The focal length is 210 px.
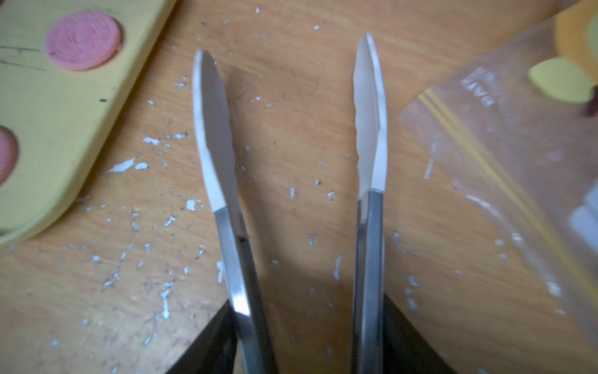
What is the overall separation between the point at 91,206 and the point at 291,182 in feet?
0.351

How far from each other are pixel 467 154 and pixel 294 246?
0.409 ft

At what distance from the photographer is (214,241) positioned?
111 mm

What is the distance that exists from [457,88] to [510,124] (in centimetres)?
4.2

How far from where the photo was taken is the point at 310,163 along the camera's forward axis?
5.01 inches

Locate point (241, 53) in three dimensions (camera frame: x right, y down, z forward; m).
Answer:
(-0.042, -0.085, 0.146)

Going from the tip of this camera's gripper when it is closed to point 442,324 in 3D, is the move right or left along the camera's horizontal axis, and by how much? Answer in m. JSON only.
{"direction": "right", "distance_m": 0.071}

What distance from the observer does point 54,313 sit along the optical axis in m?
0.098

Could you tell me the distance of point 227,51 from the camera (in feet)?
0.477

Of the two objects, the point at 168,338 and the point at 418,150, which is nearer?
the point at 168,338

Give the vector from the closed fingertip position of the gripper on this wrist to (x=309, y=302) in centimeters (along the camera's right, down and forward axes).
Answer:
(0.3, 0.5, 1.1)

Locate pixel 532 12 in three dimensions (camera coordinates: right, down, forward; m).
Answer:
(0.198, -0.138, 0.179)

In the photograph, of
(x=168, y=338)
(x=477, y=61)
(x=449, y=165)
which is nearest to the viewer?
(x=168, y=338)

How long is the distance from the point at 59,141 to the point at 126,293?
89 mm

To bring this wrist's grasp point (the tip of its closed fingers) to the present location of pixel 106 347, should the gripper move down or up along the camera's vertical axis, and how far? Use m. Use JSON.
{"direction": "down", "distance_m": 0.018}

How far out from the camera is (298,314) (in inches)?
4.12

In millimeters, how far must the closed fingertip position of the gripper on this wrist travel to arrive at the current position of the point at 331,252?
29

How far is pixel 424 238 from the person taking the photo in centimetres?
12.0

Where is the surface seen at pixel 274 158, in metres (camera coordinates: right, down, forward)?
(-0.017, -0.015, 0.126)

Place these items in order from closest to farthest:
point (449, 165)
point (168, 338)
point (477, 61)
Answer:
1. point (168, 338)
2. point (449, 165)
3. point (477, 61)

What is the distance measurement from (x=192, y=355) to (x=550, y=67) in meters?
0.274

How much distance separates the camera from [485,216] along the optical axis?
12.6 cm

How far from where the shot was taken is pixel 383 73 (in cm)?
15.0

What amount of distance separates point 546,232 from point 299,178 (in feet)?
0.497

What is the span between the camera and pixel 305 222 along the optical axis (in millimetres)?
117

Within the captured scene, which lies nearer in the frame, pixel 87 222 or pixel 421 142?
pixel 87 222
